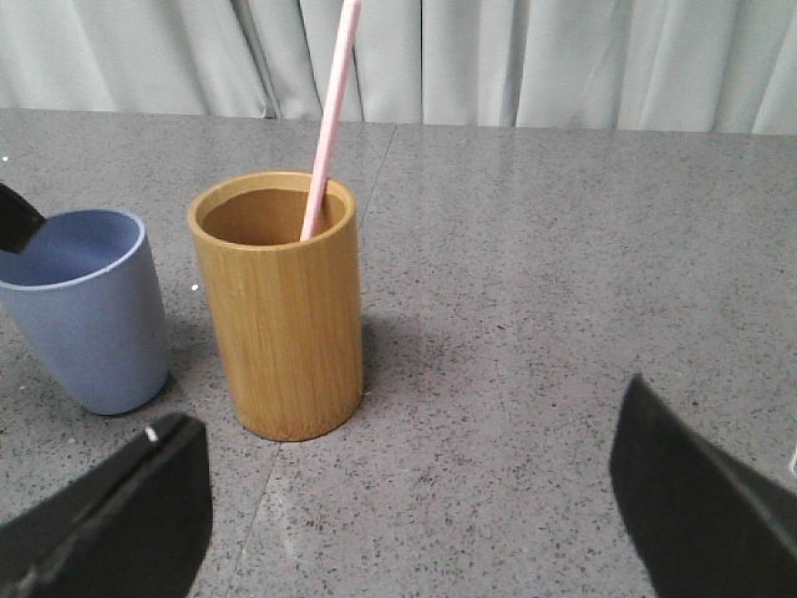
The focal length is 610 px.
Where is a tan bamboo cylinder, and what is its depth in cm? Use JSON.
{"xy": [283, 295], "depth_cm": 28.7}
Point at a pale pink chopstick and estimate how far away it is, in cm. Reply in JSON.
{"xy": [321, 152], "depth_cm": 30.9}
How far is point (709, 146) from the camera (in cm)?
65.8
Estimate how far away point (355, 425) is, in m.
0.359
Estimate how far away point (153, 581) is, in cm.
9.4
